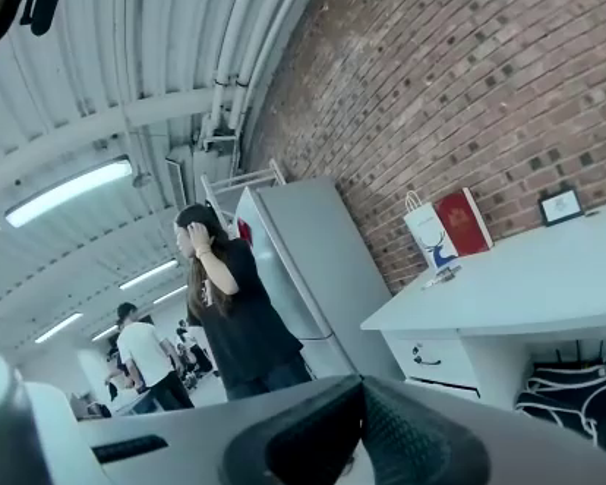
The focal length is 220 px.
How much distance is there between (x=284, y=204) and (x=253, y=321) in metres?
0.60

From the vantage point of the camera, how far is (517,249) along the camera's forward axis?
0.50 metres

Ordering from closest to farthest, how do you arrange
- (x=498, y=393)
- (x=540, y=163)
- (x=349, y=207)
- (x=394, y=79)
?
(x=498, y=393) < (x=540, y=163) < (x=394, y=79) < (x=349, y=207)

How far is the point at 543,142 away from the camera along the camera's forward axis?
0.45m

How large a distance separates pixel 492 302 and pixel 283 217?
0.97 metres

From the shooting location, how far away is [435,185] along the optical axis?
0.88 metres

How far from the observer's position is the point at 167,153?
2.33 meters

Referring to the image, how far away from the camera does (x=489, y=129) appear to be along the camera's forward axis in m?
0.60

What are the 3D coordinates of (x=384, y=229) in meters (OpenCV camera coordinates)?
(0.466, -0.085, 1.227)

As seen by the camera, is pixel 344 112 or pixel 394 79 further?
pixel 344 112

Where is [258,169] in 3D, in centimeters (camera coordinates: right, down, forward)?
(-48.6, -77.6, 239.5)

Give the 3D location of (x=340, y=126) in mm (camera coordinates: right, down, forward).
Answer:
(195, -690, 1249)

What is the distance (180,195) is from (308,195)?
2141 millimetres

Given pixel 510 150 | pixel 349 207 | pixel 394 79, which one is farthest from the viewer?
pixel 349 207

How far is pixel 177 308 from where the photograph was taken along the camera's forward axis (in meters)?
5.32

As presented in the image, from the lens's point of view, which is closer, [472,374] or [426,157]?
[472,374]

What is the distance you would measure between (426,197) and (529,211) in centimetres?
46.0

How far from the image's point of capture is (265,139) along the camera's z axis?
206.1 centimetres

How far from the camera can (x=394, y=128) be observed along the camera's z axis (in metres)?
0.96

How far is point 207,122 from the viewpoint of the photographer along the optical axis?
195.3 cm

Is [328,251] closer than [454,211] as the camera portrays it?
No

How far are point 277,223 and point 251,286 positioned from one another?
33.8 cm

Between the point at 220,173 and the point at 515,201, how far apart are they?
2.80 metres
